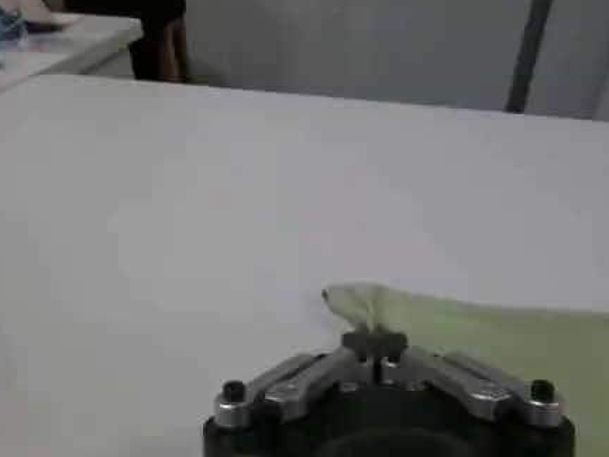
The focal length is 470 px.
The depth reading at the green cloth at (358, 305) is 24 cm.
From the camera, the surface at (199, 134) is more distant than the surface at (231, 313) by 17 cm.
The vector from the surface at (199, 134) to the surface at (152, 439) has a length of 28 cm.
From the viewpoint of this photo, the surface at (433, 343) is 22 cm away.
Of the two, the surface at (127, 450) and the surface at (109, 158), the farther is the surface at (109, 158).
